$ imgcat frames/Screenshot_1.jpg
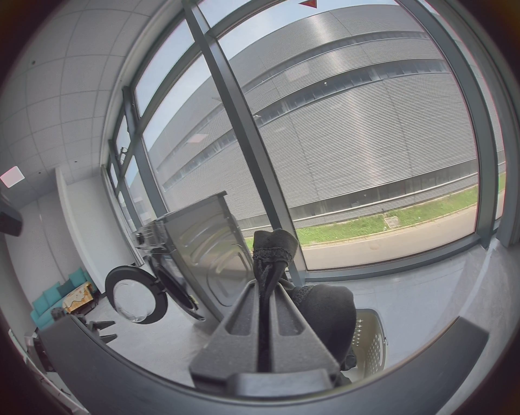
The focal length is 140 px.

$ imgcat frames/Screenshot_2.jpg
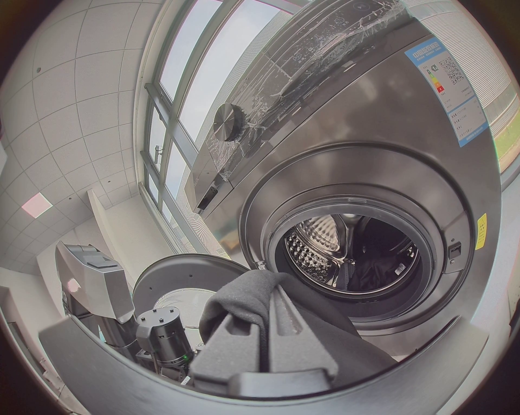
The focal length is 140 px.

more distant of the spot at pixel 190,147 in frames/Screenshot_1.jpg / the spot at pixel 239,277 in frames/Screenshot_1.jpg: The spot at pixel 190,147 in frames/Screenshot_1.jpg.
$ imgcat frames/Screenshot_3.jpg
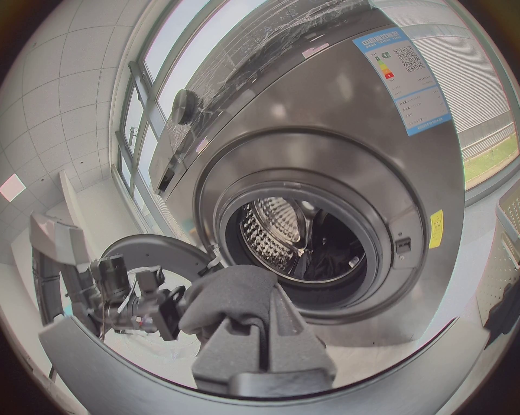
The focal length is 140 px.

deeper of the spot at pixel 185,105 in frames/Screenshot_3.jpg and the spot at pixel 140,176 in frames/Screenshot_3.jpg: The spot at pixel 140,176 in frames/Screenshot_3.jpg.
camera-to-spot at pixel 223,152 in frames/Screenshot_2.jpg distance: 0.227 m.
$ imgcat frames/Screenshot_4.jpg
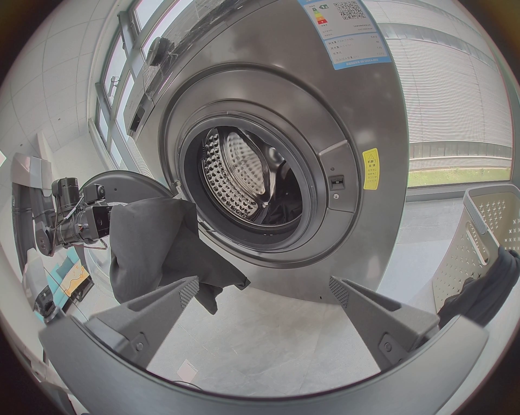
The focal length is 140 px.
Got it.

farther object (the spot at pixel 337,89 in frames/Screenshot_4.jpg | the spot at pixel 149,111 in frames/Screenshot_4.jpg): The spot at pixel 149,111 in frames/Screenshot_4.jpg.
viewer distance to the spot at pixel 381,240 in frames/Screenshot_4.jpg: 0.191 m.
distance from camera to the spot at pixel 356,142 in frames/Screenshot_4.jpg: 0.137 m.
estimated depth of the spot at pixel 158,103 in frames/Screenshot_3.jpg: 1.121 m.
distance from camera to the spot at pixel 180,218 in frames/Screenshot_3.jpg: 0.366 m.
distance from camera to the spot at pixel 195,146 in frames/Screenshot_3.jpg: 0.211 m.
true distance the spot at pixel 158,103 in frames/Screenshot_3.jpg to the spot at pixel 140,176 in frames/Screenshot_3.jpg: 1.491 m.
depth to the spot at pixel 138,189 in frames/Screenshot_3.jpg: 2.015 m.
